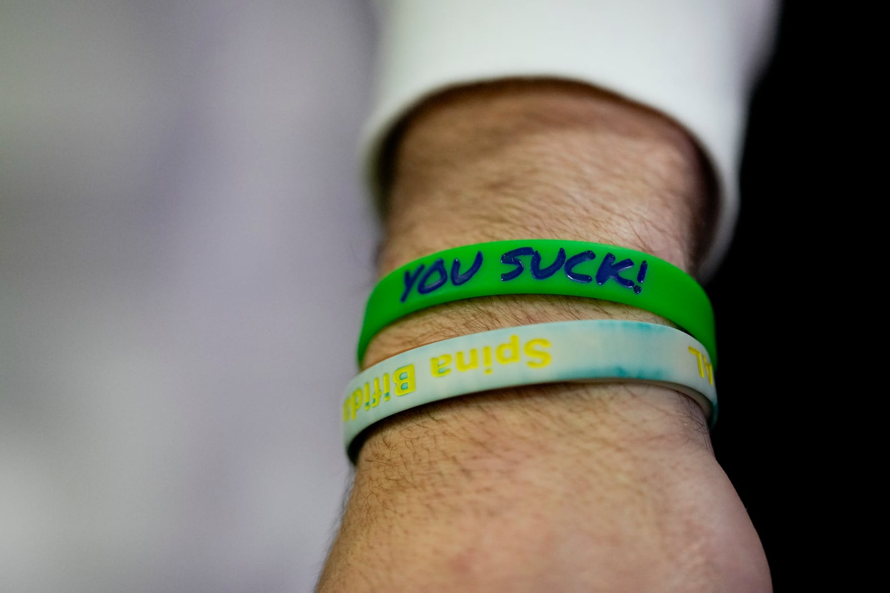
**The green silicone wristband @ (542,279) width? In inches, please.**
Roughly 0.4 inches

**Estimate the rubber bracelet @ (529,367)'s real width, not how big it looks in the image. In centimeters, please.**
Roughly 1.0 centimeters

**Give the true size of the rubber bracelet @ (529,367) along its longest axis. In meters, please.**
Roughly 0.063 meters

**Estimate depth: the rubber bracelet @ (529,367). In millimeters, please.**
Roughly 182 millimeters

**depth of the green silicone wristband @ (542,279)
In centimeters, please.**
Roughly 18.9 centimeters

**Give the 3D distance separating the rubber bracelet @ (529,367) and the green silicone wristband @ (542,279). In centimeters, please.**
Roughly 1.7 centimeters

